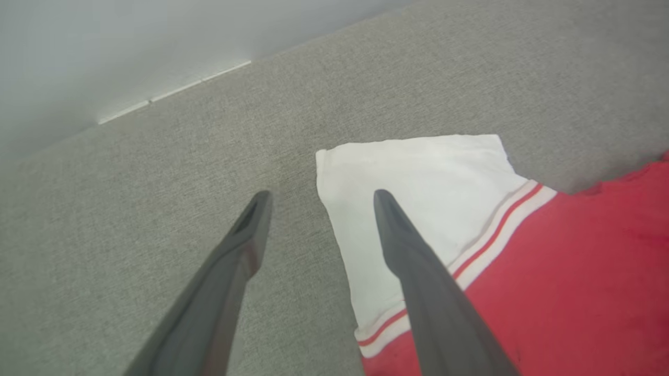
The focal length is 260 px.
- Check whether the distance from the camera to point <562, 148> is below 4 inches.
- no
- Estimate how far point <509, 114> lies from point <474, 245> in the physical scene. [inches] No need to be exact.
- ~4 inches
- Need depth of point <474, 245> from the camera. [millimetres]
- ~175 millimetres
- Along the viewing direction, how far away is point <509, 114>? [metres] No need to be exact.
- ~0.20 metres
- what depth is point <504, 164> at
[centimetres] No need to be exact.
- ~19 centimetres
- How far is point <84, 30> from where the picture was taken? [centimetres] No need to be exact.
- ~26 centimetres
